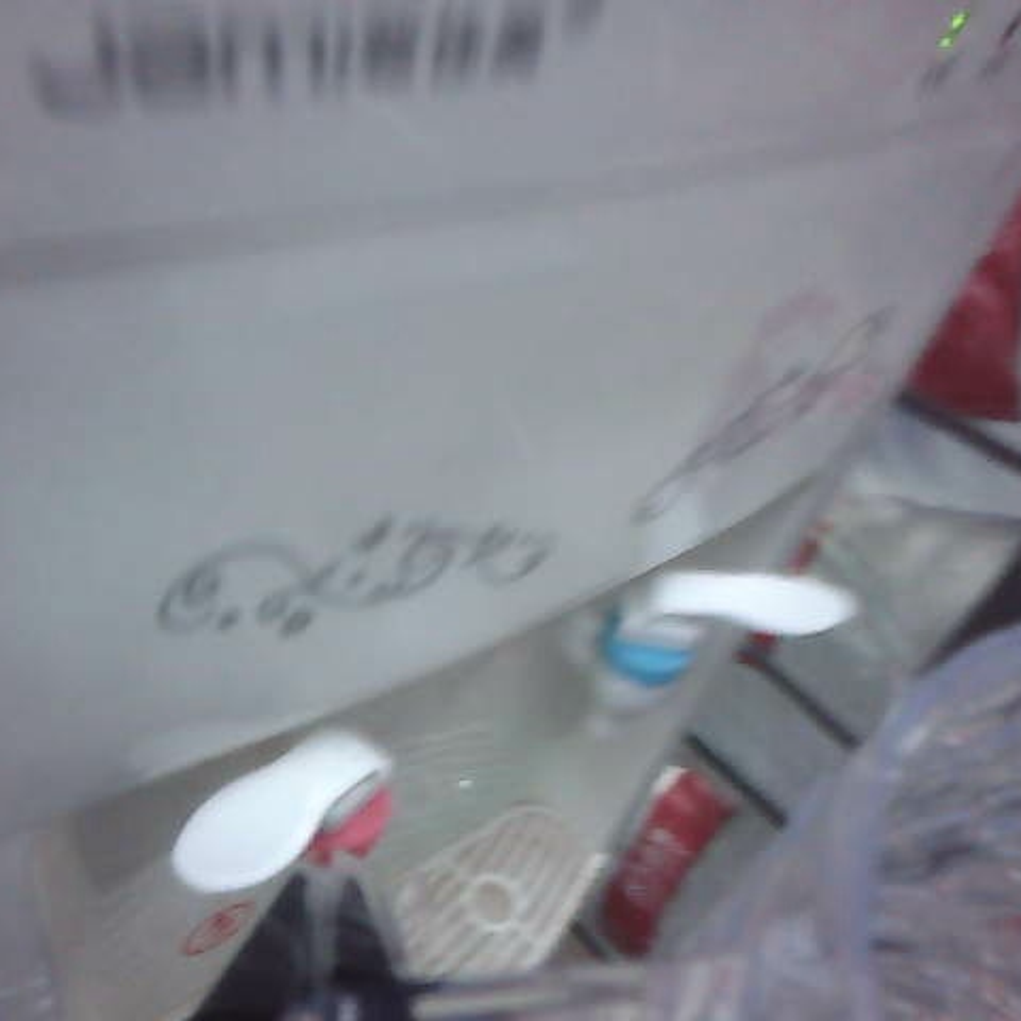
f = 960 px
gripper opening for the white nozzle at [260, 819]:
2cm
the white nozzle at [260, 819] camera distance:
18cm
